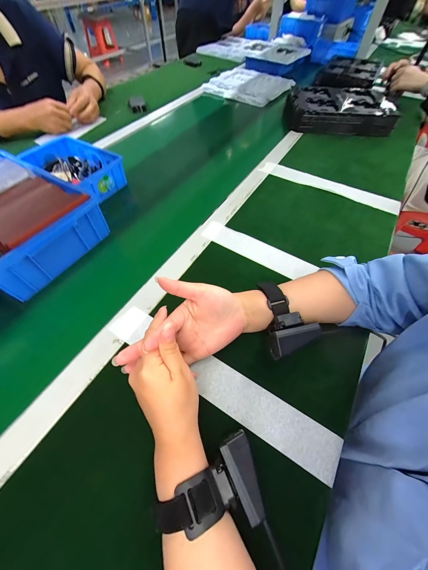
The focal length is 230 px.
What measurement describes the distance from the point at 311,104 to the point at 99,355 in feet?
2.806

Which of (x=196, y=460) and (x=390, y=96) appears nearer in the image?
(x=196, y=460)

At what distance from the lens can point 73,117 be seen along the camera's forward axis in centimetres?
67.9

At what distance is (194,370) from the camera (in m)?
0.302

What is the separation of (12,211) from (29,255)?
0.108m

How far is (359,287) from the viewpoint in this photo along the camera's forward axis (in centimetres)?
29.1

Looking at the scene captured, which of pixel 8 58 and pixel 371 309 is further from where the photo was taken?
pixel 8 58

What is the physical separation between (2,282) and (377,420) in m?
0.508

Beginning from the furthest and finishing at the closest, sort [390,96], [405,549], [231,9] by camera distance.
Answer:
[231,9] → [390,96] → [405,549]

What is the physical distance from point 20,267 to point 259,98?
889 mm

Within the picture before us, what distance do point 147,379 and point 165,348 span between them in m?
0.033

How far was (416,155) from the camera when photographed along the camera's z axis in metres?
0.912

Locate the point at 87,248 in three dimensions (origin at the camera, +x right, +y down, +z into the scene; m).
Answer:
(-0.234, -0.068, 0.417)

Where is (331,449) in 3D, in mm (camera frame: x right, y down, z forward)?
(135, 189, 259)

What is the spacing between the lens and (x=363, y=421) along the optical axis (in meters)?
0.270

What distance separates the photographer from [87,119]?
27.93 inches

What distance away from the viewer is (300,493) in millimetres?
244

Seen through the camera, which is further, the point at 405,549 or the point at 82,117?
the point at 82,117

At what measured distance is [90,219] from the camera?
395 millimetres

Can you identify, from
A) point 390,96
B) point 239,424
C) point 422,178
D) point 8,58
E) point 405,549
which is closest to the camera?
point 405,549

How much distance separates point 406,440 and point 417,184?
1096mm

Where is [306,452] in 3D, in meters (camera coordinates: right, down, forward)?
(0.106, 0.191, 0.258)

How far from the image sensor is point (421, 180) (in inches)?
34.82
